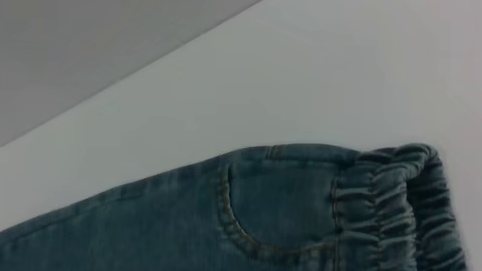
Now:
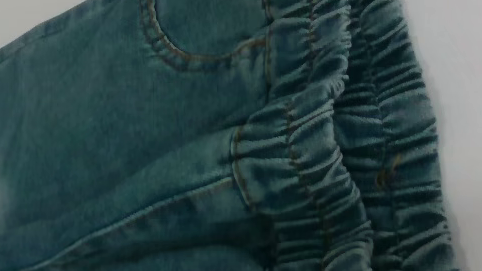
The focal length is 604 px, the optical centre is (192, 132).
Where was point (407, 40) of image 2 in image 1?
[465, 270]
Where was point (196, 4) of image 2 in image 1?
[268, 199]
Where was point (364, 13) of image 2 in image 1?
[426, 238]
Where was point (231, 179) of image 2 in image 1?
out of view
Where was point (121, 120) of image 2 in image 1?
out of view
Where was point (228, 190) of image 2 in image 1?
out of view
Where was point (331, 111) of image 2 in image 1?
out of view
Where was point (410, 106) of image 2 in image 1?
out of view
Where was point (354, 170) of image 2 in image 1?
out of view
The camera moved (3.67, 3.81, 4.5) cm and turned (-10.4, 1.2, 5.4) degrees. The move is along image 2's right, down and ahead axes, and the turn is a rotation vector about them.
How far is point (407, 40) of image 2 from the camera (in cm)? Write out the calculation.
Same point in image 1: (465, 270)
Lens distortion: small
Without the rotation = (465, 270) rotated by (10.4, -1.2, -5.4) degrees = (451, 133)
Shift in y = 133 - 40 = 93 px
Pixels from centre = 133 - 132 = 1 px
Depth = (focal length * move down - pixels from centre * move ahead) / shift = (604 * 3.81 - 1 * 4.5) / 93 = (2301.24 - 4.5) / 93 = 2296.74 / 93 = 24.7 cm
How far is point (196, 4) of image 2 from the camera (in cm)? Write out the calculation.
Same point in image 1: (268, 199)
Lens distortion: small
Without the rotation = (268, 199) rotated by (10.4, -1.2, -5.4) degrees = (256, 82)
Shift in y = 82 - 4 = 78 px
Pixels from centre = 82 - 132 = -50 px
Depth = (focal length * move down - pixels from centre * move ahead) / shift = (604 * 3.81 - (-50) * 4.5) / 78 = (2301.24 - (-225)) / 78 = 2526.24 / 78 = 32.4 cm
